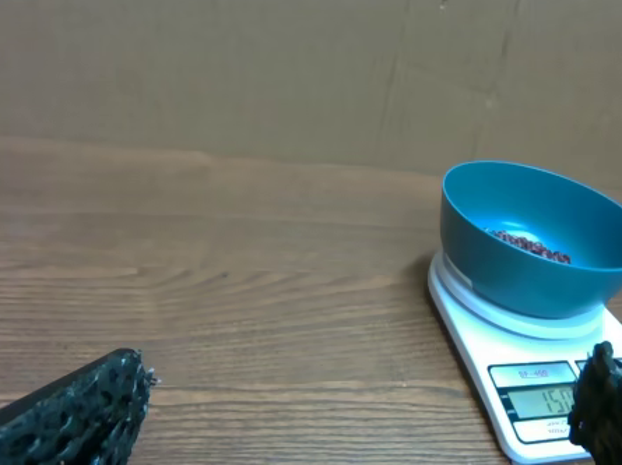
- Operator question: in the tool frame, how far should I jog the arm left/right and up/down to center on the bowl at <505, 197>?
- right by 5.2 in; down by 4.2 in
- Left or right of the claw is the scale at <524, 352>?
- right
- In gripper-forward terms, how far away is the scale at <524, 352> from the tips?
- approximately 7.2 in
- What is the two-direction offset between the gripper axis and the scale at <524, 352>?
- right by 4.5 in; down by 6.5 in
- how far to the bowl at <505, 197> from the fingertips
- approximately 14.8 in
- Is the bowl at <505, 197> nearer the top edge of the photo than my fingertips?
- yes
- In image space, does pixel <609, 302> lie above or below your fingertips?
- above
